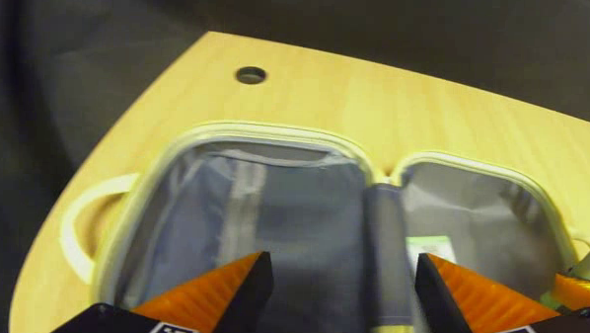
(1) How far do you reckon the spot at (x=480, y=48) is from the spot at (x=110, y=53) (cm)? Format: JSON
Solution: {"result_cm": 81.6}
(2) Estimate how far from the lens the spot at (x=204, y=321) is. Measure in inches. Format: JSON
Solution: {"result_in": 3.6}
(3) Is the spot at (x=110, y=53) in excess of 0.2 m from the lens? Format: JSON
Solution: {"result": true}
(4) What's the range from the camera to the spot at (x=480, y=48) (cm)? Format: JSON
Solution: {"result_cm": 49.2}
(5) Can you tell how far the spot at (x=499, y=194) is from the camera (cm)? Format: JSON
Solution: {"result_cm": 35.2}
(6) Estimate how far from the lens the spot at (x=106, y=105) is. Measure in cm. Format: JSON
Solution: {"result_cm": 62.6}
